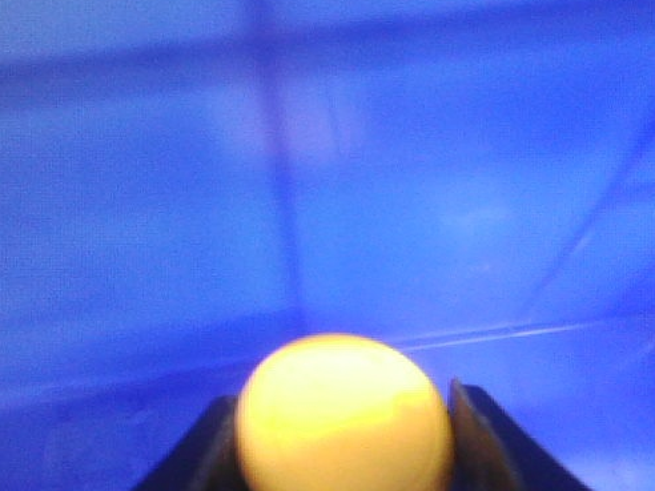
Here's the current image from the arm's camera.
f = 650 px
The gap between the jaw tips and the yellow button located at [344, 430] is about 1.0 cm.
